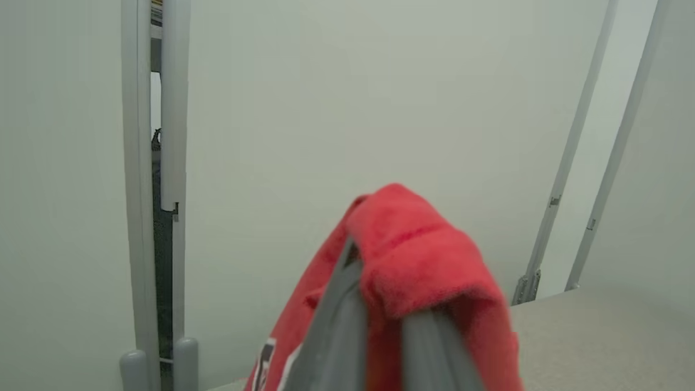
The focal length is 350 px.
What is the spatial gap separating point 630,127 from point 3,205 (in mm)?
1266

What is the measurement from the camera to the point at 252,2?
20.15 inches

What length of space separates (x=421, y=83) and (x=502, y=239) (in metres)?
0.568

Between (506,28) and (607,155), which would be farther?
(607,155)

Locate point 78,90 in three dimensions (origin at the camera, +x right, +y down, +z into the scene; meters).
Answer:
(-0.336, -0.131, 0.465)

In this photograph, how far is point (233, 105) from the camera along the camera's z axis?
0.551 m

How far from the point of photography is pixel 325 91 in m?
0.603

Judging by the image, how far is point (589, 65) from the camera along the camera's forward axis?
894 millimetres

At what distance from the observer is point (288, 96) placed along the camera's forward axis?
0.581 meters

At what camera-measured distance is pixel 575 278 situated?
1.017 meters

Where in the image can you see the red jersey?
(412, 243)

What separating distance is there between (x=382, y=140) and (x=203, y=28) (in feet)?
1.139

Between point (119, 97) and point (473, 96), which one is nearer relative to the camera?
point (119, 97)

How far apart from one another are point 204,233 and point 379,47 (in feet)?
1.429

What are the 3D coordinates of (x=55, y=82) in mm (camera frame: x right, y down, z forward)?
(-354, -137, 451)

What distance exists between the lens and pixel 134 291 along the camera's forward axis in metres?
0.581

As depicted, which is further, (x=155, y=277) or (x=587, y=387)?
(x=155, y=277)

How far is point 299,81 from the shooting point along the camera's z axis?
579mm
